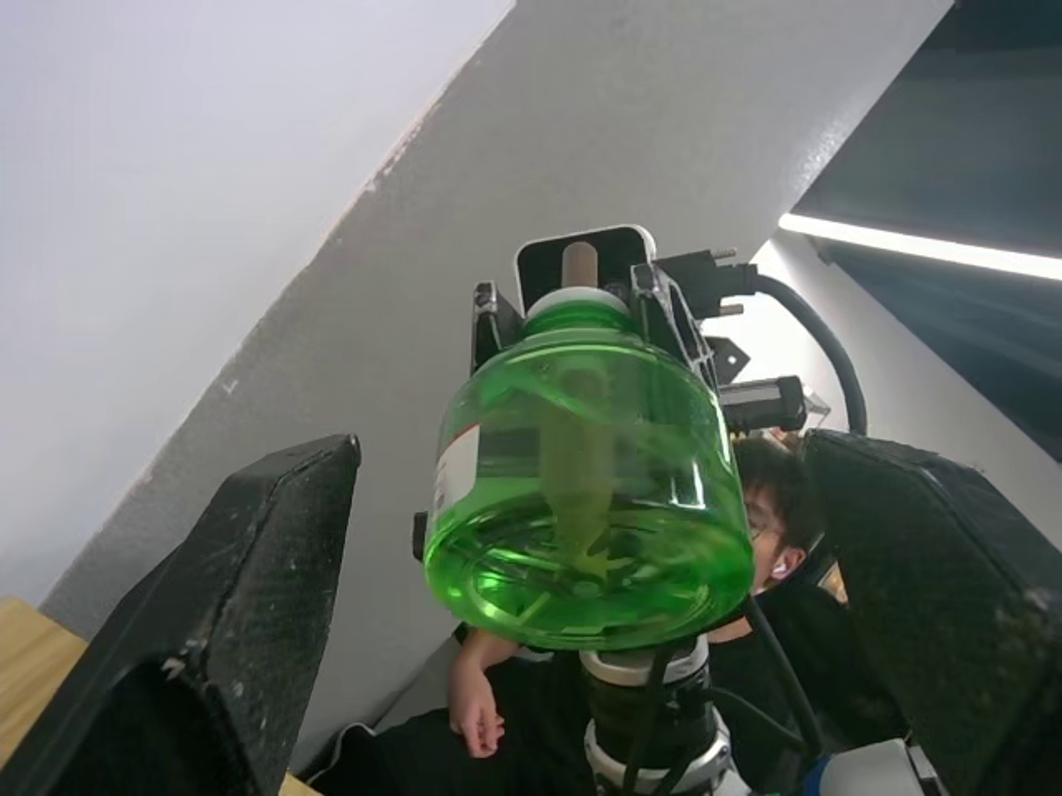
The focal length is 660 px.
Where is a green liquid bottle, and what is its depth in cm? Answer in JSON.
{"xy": [588, 529], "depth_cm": 9.2}
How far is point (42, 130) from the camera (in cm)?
23.6
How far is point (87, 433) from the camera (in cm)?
46.8
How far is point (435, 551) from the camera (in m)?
0.094
